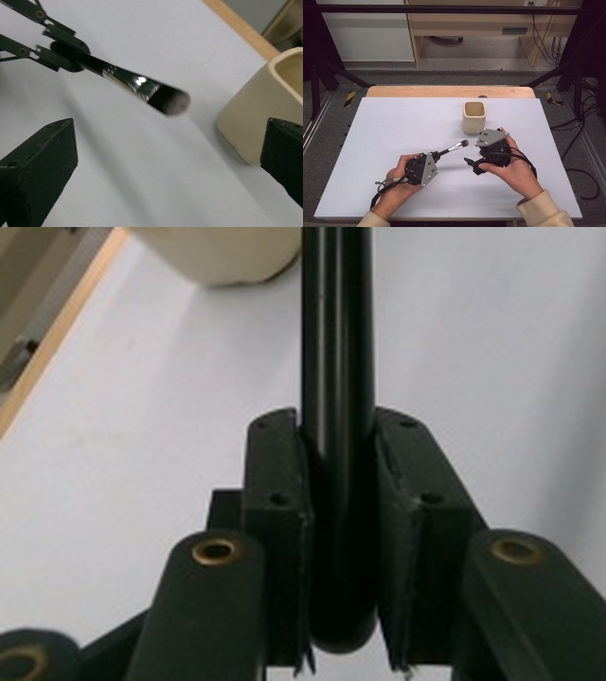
Prompt: what is distance of the brush handle @ <338, 355> to the camera
Response: about 8.9 centimetres

Prompt: what is distance of the surface at <365, 464> to the camera
Response: about 9.2 centimetres

Prompt: what is distance of the surface at <340, 565> to the camera
Response: about 8.9 centimetres

Prompt: what is distance of the surface at <585, 339> to the camera
Response: about 16.8 centimetres

